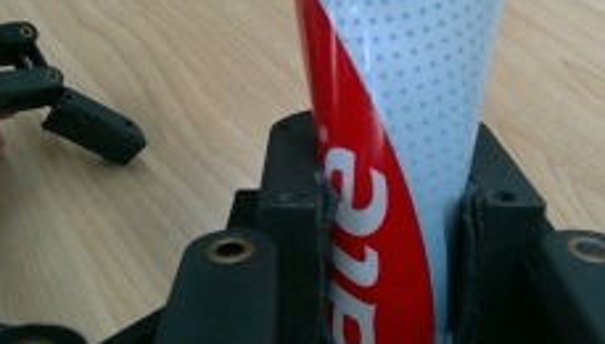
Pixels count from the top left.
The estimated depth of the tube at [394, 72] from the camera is 7.5 centimetres.
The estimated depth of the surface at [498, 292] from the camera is 8.0 centimetres.
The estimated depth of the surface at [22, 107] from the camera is 23.9 centimetres.
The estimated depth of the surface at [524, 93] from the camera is 26.6 centimetres.
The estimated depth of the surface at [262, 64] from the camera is 29.9 centimetres.
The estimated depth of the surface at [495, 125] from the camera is 25.8 centimetres.
